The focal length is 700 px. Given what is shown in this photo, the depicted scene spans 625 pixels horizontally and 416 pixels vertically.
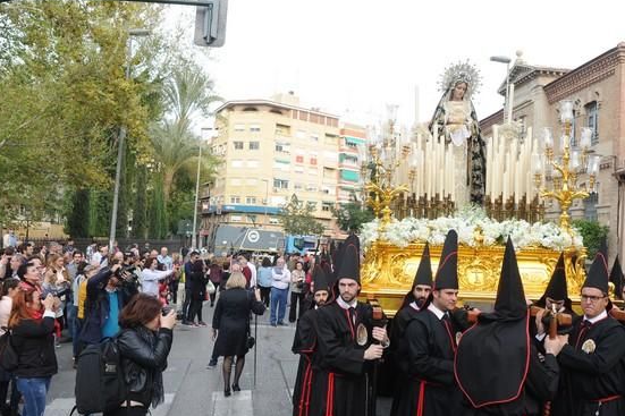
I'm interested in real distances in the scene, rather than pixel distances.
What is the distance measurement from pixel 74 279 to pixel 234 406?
585 cm

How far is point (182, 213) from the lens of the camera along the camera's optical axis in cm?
6385

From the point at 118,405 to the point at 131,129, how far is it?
17900 millimetres

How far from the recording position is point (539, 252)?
8.40m

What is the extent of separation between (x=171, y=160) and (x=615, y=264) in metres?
44.0

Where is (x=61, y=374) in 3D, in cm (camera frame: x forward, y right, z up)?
(1137, -413, -275)

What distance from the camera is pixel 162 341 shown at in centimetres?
516

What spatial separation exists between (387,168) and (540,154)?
217 centimetres

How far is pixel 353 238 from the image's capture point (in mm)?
7192

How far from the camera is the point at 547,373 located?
483 centimetres

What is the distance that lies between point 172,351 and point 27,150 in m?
9.60

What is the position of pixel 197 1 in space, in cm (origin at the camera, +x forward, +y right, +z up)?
(1154, -189, 340)

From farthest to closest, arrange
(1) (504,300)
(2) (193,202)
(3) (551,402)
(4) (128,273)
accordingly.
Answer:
1. (2) (193,202)
2. (4) (128,273)
3. (3) (551,402)
4. (1) (504,300)

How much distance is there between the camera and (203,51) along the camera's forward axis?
31902 millimetres

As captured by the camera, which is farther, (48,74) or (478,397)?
(48,74)

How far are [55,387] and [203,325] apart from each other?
8628mm

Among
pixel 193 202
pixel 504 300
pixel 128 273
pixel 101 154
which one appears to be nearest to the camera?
pixel 504 300

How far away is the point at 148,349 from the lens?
504 centimetres

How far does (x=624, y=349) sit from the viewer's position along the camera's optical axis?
18.2 ft

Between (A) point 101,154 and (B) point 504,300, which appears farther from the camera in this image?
(A) point 101,154

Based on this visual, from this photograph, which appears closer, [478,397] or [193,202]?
[478,397]

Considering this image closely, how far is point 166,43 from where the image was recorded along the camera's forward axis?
3048 centimetres

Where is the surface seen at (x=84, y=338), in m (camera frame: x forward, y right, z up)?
(9.93, -3.28, -1.87)
